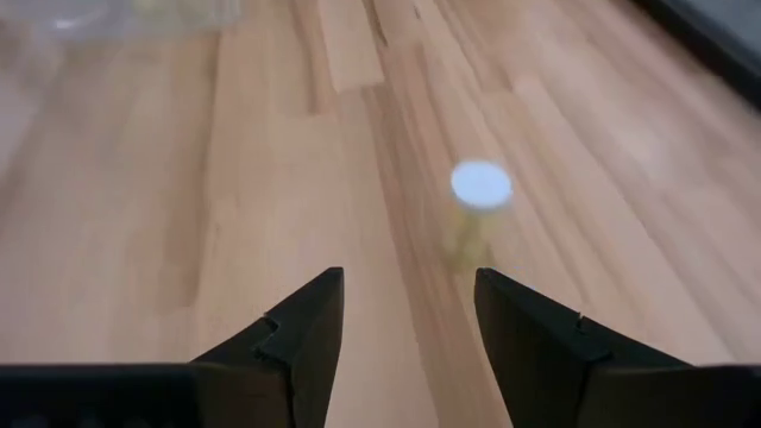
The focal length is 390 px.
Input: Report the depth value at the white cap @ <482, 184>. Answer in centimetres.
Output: That's 16.5 cm.
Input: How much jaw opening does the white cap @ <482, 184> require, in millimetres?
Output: My estimate is 25 mm.
